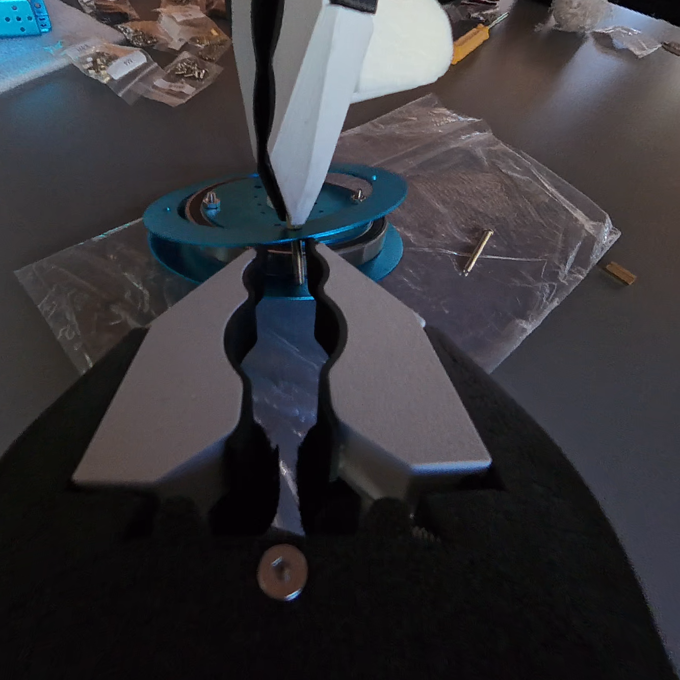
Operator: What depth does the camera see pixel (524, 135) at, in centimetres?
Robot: 31.8 cm
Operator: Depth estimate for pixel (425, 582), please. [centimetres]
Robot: 5.5 cm
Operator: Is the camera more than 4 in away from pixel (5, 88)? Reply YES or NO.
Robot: YES
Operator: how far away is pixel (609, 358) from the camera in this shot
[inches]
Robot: 9.0 in
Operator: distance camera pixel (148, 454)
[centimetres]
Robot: 6.7 cm
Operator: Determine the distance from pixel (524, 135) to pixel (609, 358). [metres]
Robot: 0.189 m
